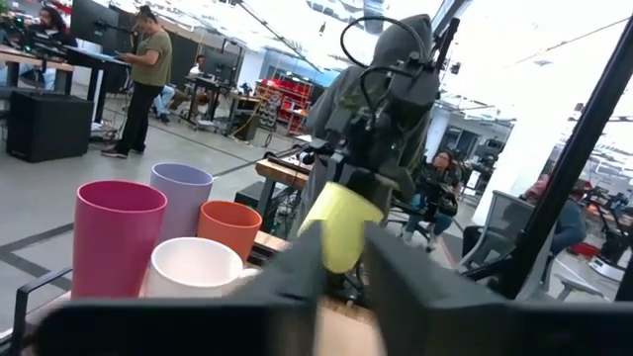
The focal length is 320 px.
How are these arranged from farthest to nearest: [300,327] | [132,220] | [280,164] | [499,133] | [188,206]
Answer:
[499,133], [280,164], [188,206], [132,220], [300,327]

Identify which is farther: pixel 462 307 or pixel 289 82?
pixel 289 82

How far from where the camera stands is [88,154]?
3.372 metres

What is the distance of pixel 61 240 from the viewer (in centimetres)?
198.8

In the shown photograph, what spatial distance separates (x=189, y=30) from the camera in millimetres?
5195

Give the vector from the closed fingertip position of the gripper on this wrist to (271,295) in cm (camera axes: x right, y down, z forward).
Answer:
(-1.9, 0.2, -5.0)

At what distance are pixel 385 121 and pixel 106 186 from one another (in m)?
0.304

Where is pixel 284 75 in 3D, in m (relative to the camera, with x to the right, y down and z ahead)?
(-0.571, -1.759, 5.355)

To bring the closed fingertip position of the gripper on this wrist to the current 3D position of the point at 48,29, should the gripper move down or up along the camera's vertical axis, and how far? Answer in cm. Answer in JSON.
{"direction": "up", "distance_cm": 161.8}

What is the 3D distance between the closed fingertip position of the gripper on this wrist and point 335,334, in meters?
0.357

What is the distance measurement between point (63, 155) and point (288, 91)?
10.733 ft

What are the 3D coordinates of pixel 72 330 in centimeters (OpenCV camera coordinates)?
(-2.7, 1.6, 3.5)

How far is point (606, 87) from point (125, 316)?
810mm

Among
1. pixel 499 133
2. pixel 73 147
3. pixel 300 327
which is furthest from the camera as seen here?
pixel 499 133

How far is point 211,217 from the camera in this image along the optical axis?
0.423 meters

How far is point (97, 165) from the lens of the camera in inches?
126.01

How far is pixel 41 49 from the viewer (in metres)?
3.216

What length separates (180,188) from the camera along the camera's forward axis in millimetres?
387

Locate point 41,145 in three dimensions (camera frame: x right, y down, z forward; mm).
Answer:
(-2508, -315, 2861)

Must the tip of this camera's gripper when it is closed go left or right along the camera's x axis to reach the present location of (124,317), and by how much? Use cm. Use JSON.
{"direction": "left", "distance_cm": 3.1}

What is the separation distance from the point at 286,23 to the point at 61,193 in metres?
4.012

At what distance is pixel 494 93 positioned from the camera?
465.5 cm

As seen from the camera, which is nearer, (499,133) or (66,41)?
(66,41)

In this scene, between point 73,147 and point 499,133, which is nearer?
point 73,147

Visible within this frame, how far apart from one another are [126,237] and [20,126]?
139.09 inches

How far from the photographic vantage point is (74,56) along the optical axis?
341.7cm

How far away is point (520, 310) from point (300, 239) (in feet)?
0.191
